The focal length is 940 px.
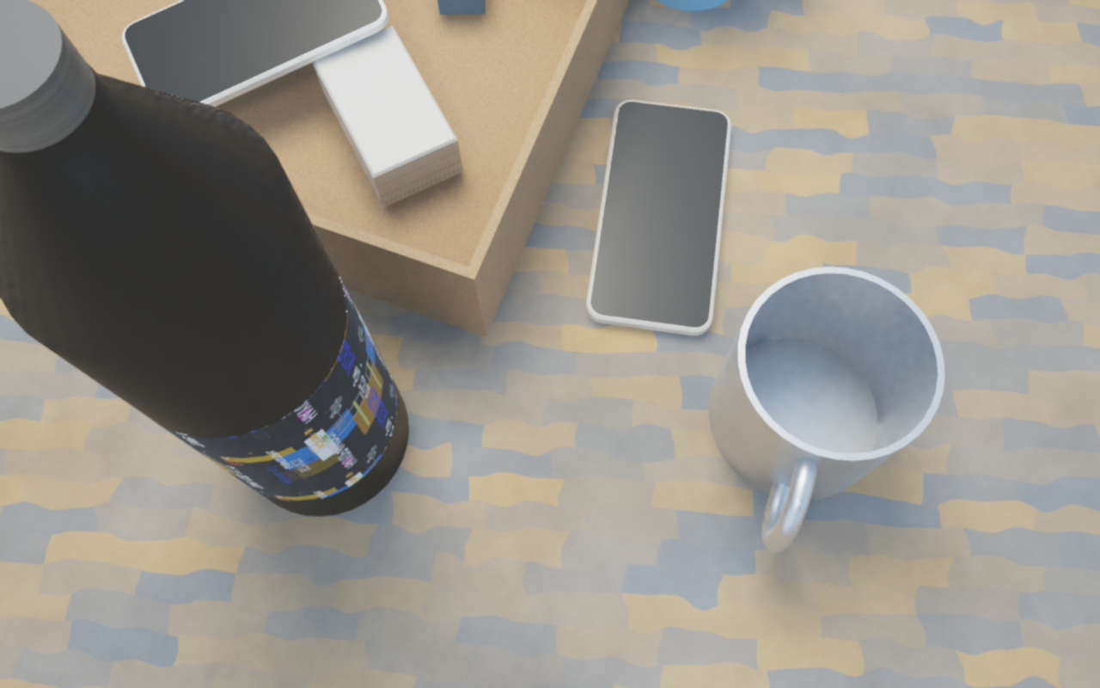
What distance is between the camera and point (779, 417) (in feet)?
1.610

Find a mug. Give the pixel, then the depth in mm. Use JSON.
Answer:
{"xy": [822, 389], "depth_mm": 496}

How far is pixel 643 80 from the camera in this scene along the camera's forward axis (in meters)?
0.571

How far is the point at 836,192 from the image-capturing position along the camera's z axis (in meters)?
0.542

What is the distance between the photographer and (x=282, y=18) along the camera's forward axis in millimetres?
530

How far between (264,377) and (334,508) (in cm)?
17.9

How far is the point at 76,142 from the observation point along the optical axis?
0.712 feet

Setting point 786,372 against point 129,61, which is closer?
point 786,372

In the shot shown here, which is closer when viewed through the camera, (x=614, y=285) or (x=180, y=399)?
(x=180, y=399)

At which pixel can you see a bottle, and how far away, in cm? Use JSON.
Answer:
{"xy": [186, 276], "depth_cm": 25.0}

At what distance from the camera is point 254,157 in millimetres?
272

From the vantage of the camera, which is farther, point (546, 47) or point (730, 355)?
point (546, 47)

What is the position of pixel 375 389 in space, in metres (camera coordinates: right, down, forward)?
(-0.075, 0.020, 0.406)

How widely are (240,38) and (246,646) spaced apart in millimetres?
328

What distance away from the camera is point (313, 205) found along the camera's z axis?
1.767 ft

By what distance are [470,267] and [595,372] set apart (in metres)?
0.101

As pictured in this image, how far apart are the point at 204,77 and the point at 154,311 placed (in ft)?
1.041

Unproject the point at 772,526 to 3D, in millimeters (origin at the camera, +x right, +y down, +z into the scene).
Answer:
(104, 86, 441)

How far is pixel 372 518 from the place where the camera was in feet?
1.569
